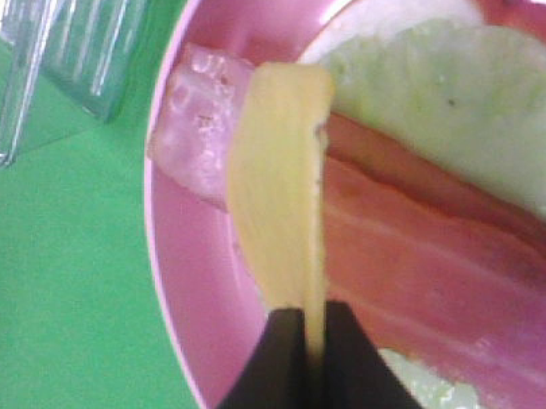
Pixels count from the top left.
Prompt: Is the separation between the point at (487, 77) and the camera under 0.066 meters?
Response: no

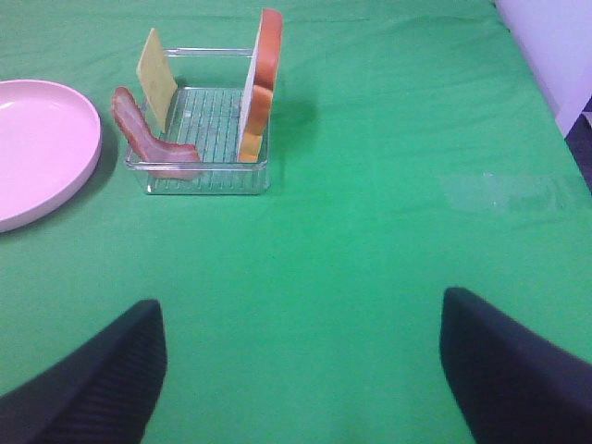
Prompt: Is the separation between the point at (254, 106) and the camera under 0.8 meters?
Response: yes

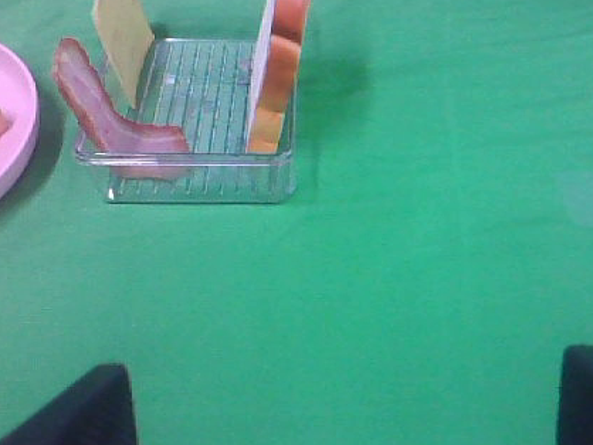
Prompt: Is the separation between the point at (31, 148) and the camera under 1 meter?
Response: yes

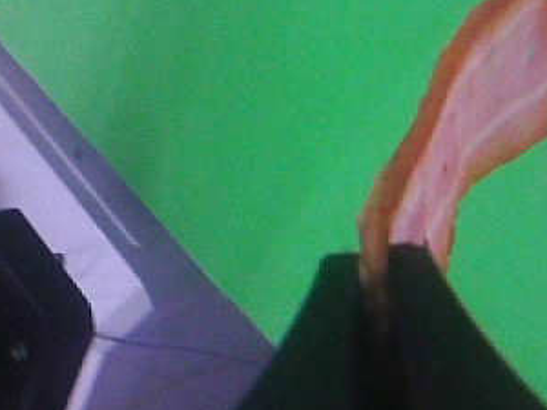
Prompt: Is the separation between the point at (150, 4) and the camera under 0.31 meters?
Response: no

